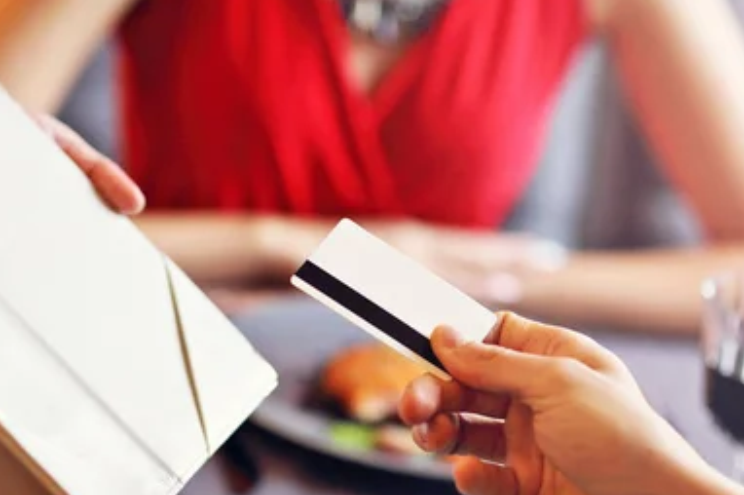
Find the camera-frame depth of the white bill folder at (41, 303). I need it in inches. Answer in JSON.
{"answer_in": 41.0}
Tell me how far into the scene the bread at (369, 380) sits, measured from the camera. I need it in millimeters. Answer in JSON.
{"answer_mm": 1444}
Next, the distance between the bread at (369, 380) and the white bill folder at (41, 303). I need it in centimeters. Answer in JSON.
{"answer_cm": 44.4}
